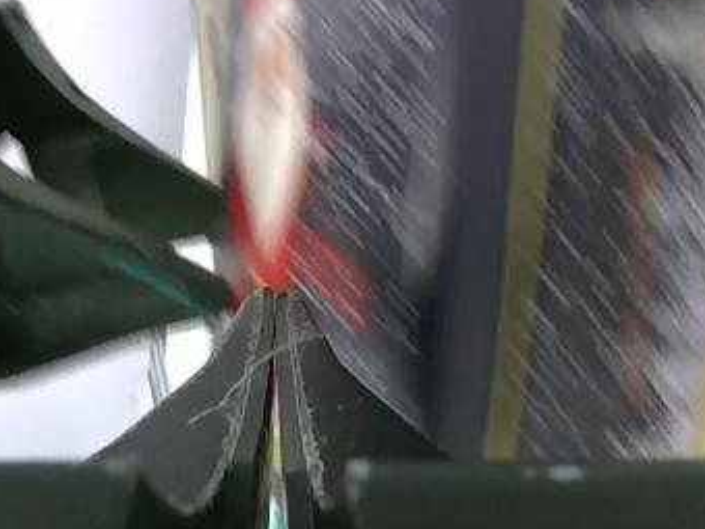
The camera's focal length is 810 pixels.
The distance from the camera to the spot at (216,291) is 0.245 m.
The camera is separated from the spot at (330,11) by 0.170 m.
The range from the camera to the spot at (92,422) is 0.887 m.
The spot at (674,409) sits 0.160 m from the camera.
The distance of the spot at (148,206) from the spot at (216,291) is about 0.069 m.
